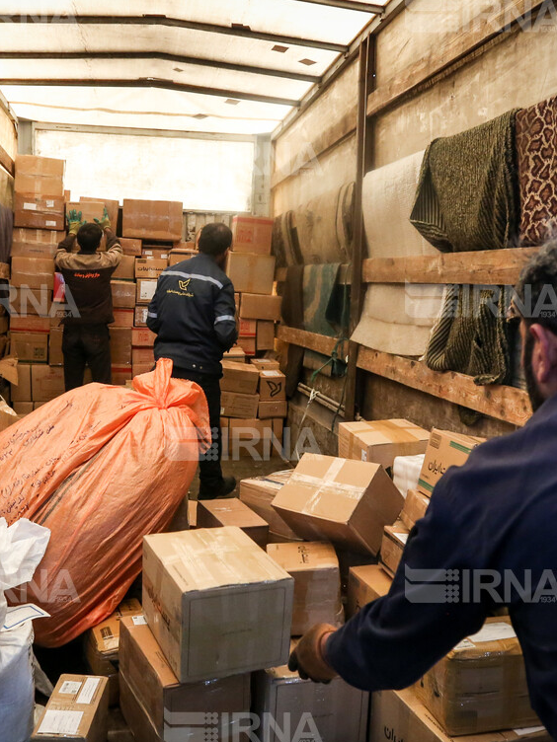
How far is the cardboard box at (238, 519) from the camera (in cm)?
268.4
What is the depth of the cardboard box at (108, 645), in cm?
232.2
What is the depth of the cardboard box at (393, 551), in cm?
232.8
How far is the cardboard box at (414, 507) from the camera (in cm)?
237.5
